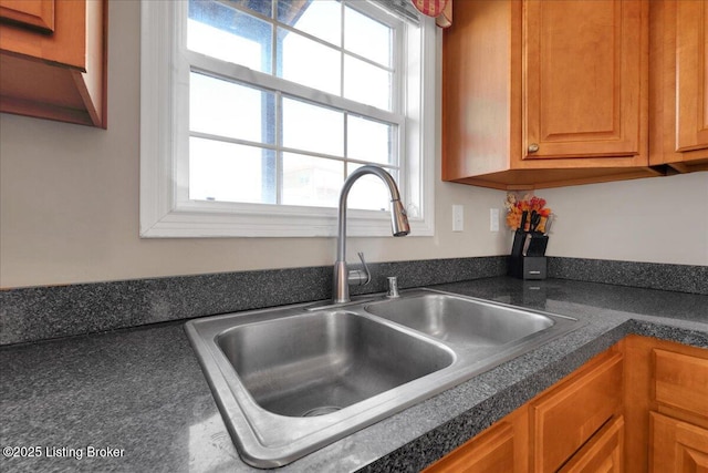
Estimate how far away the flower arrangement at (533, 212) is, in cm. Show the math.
Endpoints: (505, 215), (553, 215)
Actual size ≈ 23.7 cm
Size in pixels = 553 - 505 = 48 px
Focal length ≈ 310 px
Distance from the camera = focal length × actual size / size in pixels = 310 × 23.7 / 48 = 153.1 cm
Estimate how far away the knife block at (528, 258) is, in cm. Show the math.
Endpoints: (528, 232), (528, 280)
Actual size ≈ 23.2 cm
Size in pixels = 280 - 232 = 48 px
Distance from the camera = focal length × actual size / size in pixels = 310 × 23.2 / 48 = 149.8 cm
